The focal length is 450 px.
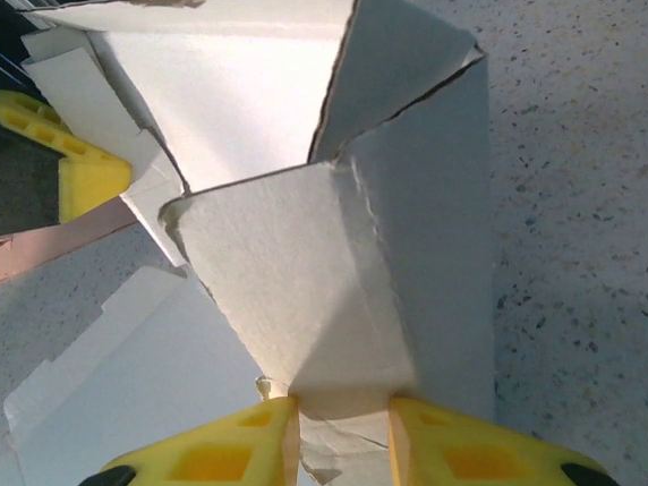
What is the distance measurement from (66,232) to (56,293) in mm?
60

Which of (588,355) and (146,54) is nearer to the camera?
(588,355)

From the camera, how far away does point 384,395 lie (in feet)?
0.28

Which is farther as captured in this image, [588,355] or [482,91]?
[588,355]

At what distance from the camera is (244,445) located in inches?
2.75

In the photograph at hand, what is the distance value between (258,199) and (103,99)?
181 millimetres

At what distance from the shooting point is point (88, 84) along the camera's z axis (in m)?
0.20

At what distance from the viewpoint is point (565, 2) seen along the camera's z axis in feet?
0.74

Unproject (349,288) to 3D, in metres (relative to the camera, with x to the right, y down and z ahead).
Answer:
(0.004, 0.007, 0.071)

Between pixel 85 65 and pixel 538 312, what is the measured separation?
216mm

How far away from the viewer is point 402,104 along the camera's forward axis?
0.07m

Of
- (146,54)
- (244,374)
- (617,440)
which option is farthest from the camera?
(244,374)

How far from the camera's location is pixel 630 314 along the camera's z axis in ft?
0.47

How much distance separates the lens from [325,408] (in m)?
0.09

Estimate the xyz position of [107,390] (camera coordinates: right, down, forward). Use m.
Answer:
(-0.129, 0.088, 0.264)

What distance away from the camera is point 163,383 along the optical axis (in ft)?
0.79

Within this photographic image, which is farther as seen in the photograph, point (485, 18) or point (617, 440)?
point (485, 18)

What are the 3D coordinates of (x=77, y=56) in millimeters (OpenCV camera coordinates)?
(-108, -82, 199)

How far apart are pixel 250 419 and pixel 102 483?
0.085ft

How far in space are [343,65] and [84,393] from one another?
286 mm

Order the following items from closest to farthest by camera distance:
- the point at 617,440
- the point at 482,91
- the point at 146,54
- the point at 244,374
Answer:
1. the point at 482,91
2. the point at 617,440
3. the point at 146,54
4. the point at 244,374

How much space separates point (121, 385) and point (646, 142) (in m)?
0.29

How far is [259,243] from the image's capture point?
68mm
